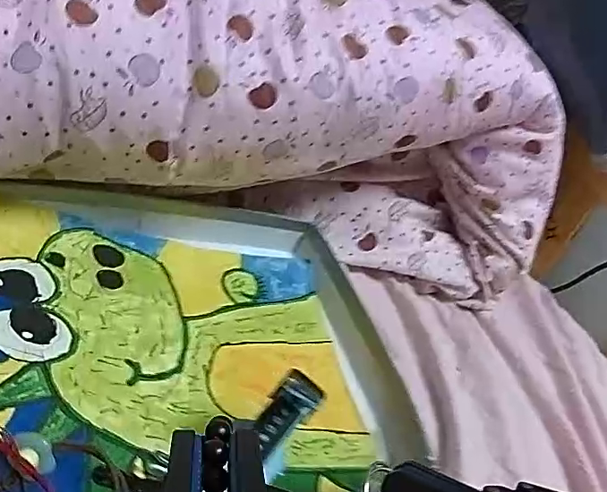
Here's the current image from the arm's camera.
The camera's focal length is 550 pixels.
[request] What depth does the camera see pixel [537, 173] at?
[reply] 513 mm
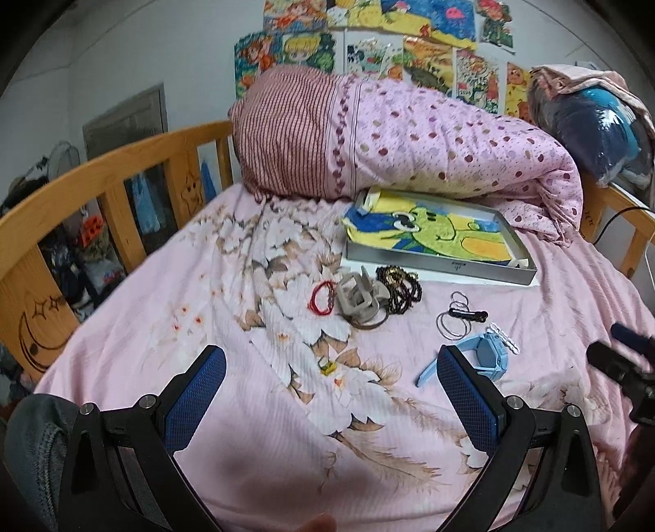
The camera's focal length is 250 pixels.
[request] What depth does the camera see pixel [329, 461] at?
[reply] 153 mm
